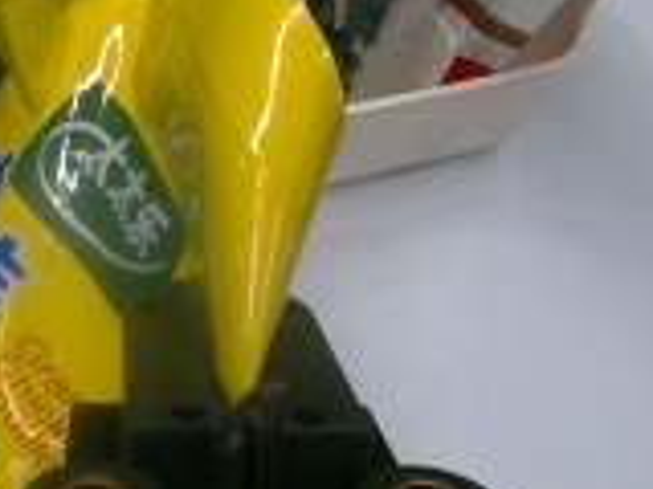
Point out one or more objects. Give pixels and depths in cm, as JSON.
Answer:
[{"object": "white tray", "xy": [450, 116], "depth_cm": 30.9}]

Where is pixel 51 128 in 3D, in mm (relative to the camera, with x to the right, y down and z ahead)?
(-34, -15, 109)

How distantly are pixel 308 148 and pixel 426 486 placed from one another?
3.5 centimetres

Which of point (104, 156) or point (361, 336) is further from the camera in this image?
point (361, 336)

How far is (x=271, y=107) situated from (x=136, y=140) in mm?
23

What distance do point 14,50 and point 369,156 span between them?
194mm

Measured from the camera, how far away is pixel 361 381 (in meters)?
0.281

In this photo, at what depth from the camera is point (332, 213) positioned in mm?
319

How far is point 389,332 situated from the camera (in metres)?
0.295

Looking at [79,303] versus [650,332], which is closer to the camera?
[79,303]

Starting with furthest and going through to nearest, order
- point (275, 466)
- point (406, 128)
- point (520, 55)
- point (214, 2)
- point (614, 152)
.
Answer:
point (614, 152)
point (520, 55)
point (406, 128)
point (214, 2)
point (275, 466)

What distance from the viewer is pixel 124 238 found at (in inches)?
4.03

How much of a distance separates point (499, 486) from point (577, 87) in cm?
18.7

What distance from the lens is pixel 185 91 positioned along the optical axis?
98 mm

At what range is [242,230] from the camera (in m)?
0.087

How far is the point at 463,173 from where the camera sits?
34.8cm

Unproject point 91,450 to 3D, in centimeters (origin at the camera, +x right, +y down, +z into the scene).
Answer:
(-2.1, 1.9, 7.9)

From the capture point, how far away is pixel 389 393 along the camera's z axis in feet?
0.923
